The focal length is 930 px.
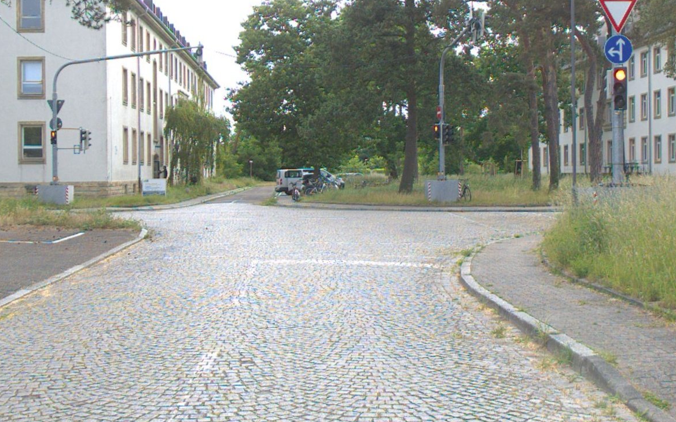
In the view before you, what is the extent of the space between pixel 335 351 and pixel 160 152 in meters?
64.8

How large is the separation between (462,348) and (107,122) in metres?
46.2

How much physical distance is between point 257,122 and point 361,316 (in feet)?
167

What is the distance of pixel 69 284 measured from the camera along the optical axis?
560 inches

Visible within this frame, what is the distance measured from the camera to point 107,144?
5216 cm

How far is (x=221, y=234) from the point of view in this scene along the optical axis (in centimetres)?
2348

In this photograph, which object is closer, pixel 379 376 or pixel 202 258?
pixel 379 376

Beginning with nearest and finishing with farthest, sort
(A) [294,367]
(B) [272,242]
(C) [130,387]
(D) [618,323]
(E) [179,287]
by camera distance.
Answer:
(C) [130,387] < (A) [294,367] < (D) [618,323] < (E) [179,287] < (B) [272,242]

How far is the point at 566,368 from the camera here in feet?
25.1

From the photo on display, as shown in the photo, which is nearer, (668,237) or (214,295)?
(668,237)

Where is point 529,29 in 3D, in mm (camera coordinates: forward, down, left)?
(38986, -7280, -8049)

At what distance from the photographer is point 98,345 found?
28.0 ft

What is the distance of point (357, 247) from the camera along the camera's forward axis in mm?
19185

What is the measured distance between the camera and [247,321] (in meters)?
9.84

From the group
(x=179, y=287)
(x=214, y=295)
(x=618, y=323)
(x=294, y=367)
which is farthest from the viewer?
(x=179, y=287)

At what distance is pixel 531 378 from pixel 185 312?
4503mm

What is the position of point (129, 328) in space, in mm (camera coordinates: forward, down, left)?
(9399, 1122, 2093)

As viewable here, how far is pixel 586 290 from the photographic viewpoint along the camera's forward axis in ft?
37.5

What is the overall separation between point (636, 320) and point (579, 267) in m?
3.26

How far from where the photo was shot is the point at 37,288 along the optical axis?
533 inches

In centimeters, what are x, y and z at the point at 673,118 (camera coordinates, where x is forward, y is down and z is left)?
(7290, -687, -2621)

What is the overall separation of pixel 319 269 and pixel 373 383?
812cm

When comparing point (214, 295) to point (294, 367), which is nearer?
point (294, 367)
